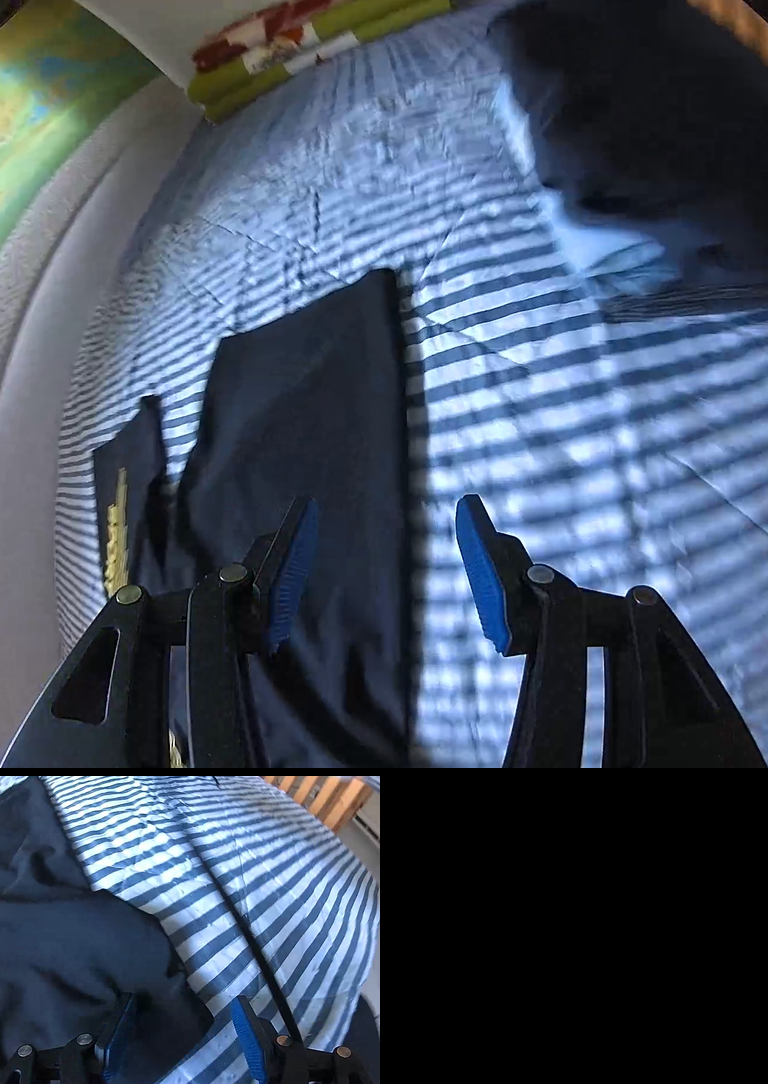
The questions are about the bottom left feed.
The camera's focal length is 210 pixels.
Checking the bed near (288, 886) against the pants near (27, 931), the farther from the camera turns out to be the bed.
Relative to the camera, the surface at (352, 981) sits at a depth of 0.185m.
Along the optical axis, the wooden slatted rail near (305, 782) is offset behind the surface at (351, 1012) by 0.270m.
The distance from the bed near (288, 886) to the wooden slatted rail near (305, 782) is 0.462m.
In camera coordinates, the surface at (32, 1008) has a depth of 0.107m.
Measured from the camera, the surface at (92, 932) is 0.134m away.
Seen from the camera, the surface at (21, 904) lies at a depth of 0.129m.
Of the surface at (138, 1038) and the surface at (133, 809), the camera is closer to the surface at (138, 1038).
